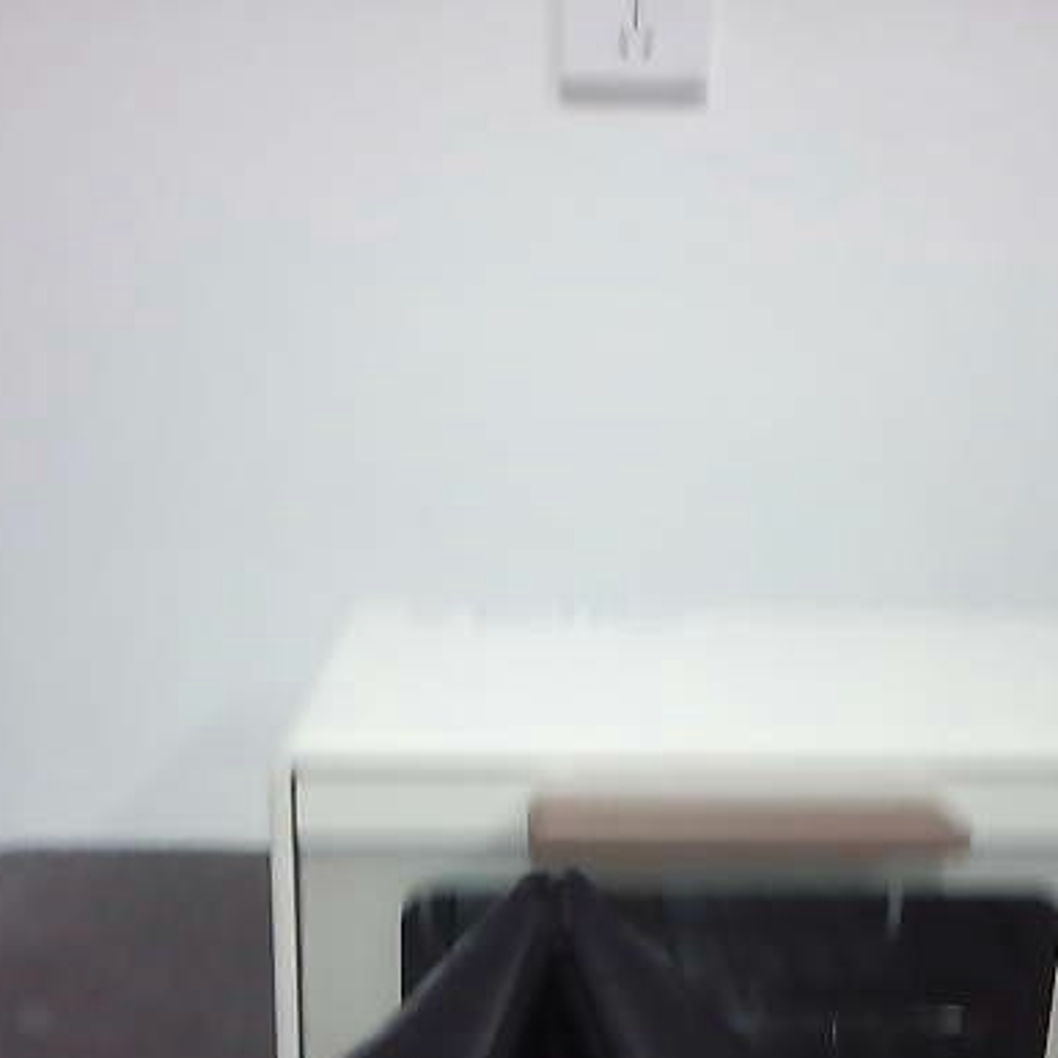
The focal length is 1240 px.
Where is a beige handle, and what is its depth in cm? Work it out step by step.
Location: (575, 831)
Endpoints: (528, 831), (968, 838)
Span in pixels = √((968 - 528)² + (838 - 831)²) = 440 px
True span ≈ 13.8 cm
Depth = focal length · true span / span in pixels = 1240 · 13.8 / 440 = 38.9 cm
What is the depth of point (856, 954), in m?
0.423
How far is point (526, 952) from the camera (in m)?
0.109
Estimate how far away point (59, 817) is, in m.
0.837
